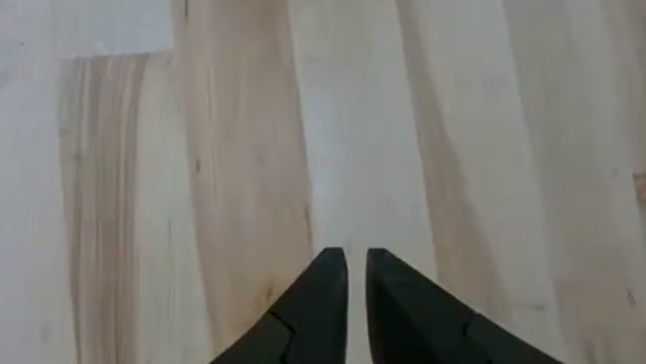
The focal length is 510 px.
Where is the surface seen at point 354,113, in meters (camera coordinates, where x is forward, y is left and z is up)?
(0.196, -0.012, 0.026)

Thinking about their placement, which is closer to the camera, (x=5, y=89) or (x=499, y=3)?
(x=5, y=89)

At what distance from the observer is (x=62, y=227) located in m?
0.173

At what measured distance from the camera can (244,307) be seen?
17.9 cm

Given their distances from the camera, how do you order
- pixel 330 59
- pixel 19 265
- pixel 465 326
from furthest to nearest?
1. pixel 330 59
2. pixel 19 265
3. pixel 465 326

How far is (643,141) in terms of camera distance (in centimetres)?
21.5

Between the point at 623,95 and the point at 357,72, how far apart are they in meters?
0.115

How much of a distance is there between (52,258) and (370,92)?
0.422 ft

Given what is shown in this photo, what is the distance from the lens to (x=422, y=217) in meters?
0.194

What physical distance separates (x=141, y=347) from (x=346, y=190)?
0.090 meters

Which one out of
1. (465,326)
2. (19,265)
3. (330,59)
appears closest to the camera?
(465,326)

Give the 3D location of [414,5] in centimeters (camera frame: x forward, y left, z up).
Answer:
(20.6, -3.7, 7.1)

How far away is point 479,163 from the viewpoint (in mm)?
201

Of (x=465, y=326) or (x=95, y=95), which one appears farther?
(x=95, y=95)

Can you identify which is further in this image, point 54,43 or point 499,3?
point 499,3

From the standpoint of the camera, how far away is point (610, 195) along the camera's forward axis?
20.9 centimetres

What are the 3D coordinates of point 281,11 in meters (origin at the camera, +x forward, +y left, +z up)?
(0.197, 0.016, 0.065)

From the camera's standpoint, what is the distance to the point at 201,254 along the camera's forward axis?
179mm

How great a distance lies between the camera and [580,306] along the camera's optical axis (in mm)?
200

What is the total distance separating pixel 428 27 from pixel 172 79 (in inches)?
4.03

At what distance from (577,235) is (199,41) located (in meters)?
0.165

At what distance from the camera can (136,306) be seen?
0.173m

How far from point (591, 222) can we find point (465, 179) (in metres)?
0.056
